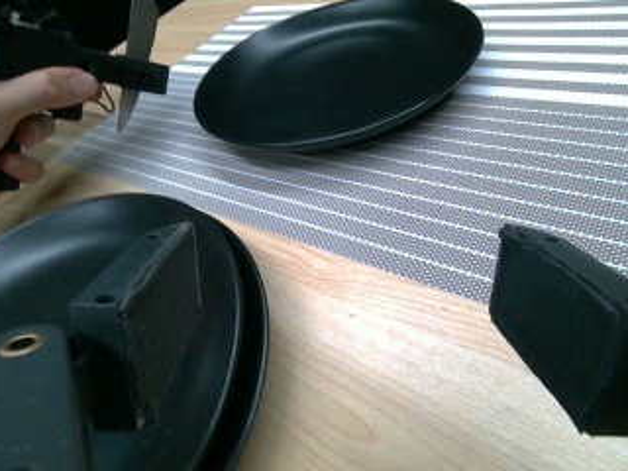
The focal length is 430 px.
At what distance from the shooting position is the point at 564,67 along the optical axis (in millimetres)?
275

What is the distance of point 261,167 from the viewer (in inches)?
11.37

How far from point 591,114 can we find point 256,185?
200mm

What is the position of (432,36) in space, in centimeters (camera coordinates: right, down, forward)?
(8.9, -14.9, 31.8)

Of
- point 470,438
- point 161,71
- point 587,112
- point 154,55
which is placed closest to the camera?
point 470,438

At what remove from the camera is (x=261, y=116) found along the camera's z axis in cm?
31.6

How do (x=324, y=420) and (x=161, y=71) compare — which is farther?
(x=161, y=71)

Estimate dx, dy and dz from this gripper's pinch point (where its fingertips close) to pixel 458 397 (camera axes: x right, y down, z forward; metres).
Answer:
(0.046, 0.054, 0.046)

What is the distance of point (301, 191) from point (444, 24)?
0.570 ft

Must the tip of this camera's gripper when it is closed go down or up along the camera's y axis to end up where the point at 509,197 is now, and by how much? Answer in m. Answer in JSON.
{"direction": "up", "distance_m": 0.026}

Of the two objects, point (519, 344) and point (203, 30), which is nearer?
point (519, 344)

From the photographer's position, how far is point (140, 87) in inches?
12.66

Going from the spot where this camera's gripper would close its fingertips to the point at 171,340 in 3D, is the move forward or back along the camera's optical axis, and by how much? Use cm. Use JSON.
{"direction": "back", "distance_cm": 2.8}

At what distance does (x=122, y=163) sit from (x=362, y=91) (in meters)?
0.199

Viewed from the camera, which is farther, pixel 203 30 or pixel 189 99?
pixel 203 30

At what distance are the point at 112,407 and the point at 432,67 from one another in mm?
289

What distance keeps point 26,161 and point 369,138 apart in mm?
235

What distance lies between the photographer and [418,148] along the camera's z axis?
0.259 meters

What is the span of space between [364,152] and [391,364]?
142 millimetres

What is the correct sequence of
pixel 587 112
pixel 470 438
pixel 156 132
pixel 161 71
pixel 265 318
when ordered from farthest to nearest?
pixel 156 132
pixel 161 71
pixel 587 112
pixel 265 318
pixel 470 438

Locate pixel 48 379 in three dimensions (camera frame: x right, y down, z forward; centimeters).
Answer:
(-3.6, 1.9, 5.6)

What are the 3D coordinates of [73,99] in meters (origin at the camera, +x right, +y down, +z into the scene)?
(-0.155, -0.088, 0.272)

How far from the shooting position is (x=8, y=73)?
250 mm

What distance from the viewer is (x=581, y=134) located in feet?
0.754

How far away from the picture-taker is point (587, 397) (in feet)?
0.234

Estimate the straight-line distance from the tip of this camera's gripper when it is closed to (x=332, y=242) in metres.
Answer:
0.114

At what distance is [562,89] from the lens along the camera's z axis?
10.26 inches
